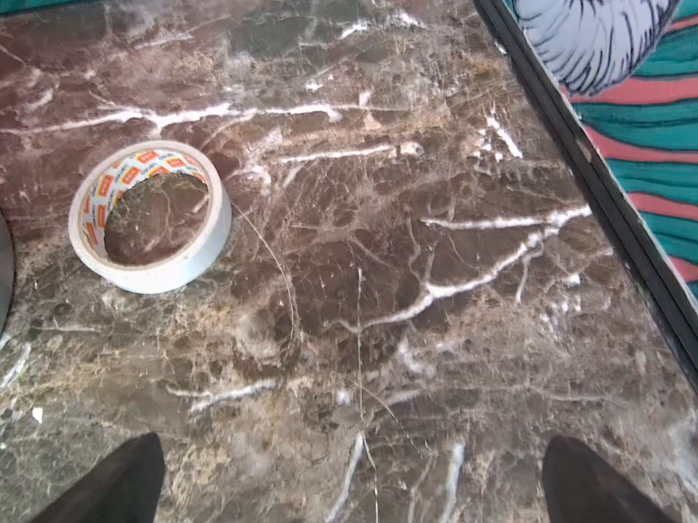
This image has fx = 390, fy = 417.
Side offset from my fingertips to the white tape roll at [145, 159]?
Left by 5.2 in.
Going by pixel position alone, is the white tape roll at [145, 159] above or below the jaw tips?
Above.
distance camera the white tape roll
10.3 in.
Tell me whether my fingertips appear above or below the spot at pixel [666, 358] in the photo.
Below.
